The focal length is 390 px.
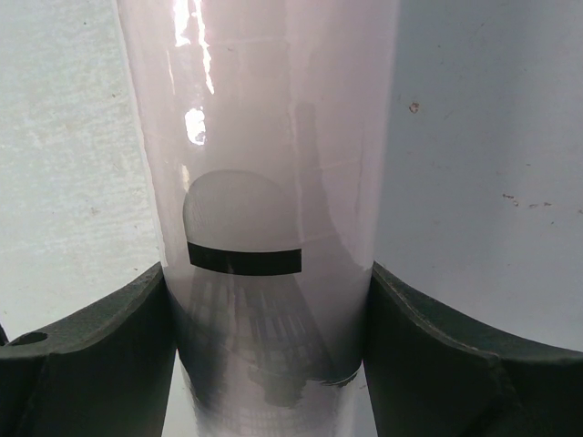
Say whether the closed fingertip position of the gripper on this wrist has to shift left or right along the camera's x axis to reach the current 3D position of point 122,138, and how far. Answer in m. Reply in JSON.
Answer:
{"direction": "left", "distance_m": 0.073}

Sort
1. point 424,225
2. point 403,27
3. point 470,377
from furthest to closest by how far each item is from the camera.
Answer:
point 424,225 > point 403,27 > point 470,377

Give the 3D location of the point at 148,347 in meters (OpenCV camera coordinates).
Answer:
(-0.036, 0.033, 0.098)

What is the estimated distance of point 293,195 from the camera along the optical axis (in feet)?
0.27

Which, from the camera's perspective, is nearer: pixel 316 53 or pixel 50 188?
pixel 316 53

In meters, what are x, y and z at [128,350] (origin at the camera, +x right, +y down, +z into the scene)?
(-0.036, 0.029, 0.085)

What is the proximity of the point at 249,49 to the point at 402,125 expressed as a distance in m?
0.11

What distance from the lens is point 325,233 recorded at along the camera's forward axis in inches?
3.58

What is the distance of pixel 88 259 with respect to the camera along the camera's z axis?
0.681 ft

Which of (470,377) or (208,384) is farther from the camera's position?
(208,384)

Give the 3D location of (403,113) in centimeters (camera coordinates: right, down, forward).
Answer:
(4.7, -4.5, 16.8)

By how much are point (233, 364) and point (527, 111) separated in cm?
15.1

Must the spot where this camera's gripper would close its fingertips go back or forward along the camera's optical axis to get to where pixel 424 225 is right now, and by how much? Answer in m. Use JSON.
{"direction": "forward", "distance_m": 0.033}

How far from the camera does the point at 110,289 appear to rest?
8.34 inches

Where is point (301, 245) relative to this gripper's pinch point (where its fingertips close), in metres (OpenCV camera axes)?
(0.010, -0.011, -0.060)

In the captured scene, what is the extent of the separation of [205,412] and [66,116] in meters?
0.15

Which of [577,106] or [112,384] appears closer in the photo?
[112,384]

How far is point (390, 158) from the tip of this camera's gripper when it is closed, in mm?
72

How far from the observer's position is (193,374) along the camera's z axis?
0.11 metres

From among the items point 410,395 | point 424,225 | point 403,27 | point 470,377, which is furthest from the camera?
point 424,225

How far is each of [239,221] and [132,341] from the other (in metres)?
0.04

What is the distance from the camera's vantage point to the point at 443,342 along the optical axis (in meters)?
0.07

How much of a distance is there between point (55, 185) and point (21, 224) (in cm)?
3.4

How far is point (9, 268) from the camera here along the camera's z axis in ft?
0.71

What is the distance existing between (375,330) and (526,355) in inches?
2.24

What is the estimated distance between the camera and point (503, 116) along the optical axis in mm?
164

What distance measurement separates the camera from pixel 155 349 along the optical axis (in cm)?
10.5
